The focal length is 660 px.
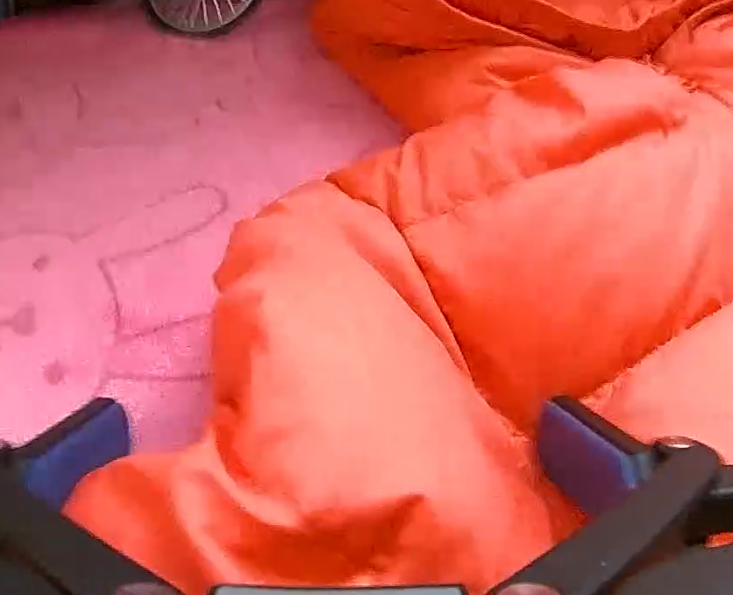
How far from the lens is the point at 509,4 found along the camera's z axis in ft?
0.74

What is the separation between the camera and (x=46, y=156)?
24.5cm

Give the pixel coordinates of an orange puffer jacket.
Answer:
(605, 228)

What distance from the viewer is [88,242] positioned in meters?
0.21

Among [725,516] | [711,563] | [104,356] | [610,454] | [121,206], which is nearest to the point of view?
[711,563]

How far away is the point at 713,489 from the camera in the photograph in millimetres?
85

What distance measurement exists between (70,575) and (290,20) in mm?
315

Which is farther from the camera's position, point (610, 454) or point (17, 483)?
point (610, 454)

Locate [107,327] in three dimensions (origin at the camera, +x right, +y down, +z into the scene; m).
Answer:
(-0.077, 0.010, 0.183)

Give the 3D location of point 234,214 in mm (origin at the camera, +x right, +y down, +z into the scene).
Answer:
(-46, -29, 226)

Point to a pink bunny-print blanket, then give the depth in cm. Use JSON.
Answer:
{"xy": [9, 210], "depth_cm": 22.1}

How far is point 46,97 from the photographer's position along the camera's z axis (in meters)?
0.27

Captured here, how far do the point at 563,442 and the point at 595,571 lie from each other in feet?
0.18

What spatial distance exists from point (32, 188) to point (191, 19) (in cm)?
11.9

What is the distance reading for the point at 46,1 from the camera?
0.27m

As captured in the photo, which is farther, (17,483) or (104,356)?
(104,356)

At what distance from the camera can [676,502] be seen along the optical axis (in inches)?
3.17

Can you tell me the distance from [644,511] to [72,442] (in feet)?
0.31

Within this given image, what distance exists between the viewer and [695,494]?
0.268ft
